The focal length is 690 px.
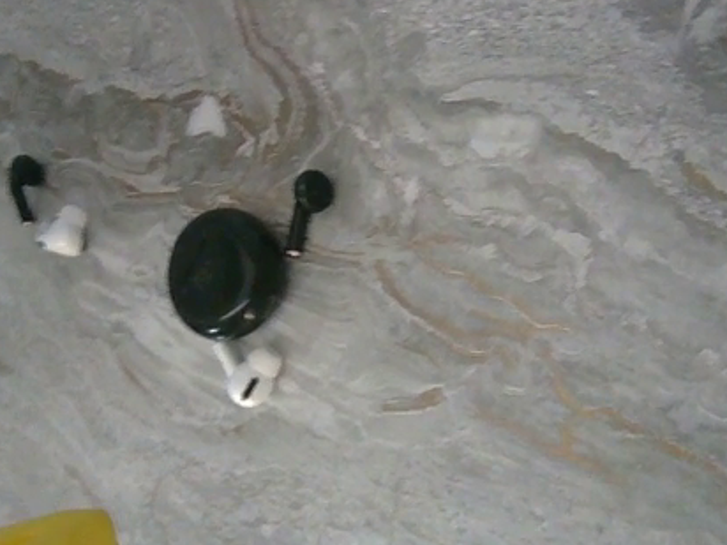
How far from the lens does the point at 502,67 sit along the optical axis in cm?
22.3

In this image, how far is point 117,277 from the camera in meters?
0.314

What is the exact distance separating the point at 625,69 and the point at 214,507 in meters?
0.217

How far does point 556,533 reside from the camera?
20.1 centimetres

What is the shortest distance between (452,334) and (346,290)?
4.5cm

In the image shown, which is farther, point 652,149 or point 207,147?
point 207,147

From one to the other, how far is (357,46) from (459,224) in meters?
0.081

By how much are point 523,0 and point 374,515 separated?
179 millimetres

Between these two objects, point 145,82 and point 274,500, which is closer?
point 274,500

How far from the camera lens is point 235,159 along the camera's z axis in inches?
11.13

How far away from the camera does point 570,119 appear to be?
20.9cm

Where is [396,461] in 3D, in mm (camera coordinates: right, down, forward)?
(11, 64, 232)

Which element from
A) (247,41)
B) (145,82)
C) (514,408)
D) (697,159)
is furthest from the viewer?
(145,82)

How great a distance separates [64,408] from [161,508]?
74 millimetres

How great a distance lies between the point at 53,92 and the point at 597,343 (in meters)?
0.287

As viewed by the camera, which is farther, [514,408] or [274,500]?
[274,500]

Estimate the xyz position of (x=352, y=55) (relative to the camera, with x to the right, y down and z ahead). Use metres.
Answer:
(-0.004, -0.080, 0.256)

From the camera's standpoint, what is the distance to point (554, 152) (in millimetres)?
211

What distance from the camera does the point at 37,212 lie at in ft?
1.146

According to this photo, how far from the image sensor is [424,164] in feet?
0.774

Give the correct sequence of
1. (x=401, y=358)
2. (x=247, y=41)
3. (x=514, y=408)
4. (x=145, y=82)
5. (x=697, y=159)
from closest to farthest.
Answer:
(x=697, y=159) → (x=514, y=408) → (x=401, y=358) → (x=247, y=41) → (x=145, y=82)

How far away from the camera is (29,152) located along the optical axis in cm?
35.7

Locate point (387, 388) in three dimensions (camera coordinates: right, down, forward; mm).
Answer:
(9, 40, 236)
